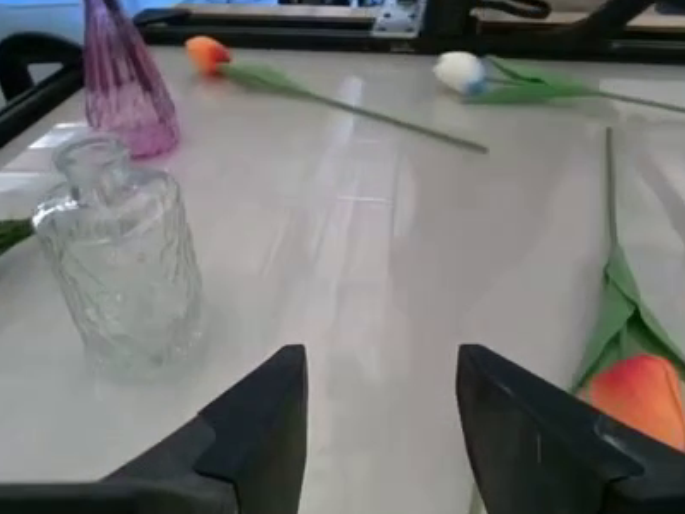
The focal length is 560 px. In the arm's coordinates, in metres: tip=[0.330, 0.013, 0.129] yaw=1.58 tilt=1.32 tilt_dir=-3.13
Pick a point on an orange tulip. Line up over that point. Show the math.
Orange tulip: pixel (634, 398)
Spot straight below the gripper: below the image
Gap right in the image ≈ 0.110 m
Gap up in the image ≈ 0.075 m
Image right, in the arm's axes = (cos(yaw), sin(yaw)) = (cos(1.58), sin(1.58)) = (-0.009, 1.000)
Image up, in the arm's axes = (-sin(yaw), cos(yaw)) = (-1.000, -0.009)
Move = gap right × image right + gap up × image up = 0.110 × (-0.009, 1.000) + 0.075 × (-1.000, -0.009) = (-0.076, 0.109) m
Target = tip + move = (0.330, 0.013) + (-0.076, 0.109) = (0.254, 0.122) m
Distance to move = √((-0.076)² + 0.109²) = 0.133 m
Lined up to begin with (within 0.02 m)? 0.133 ≥ 0.02, so no
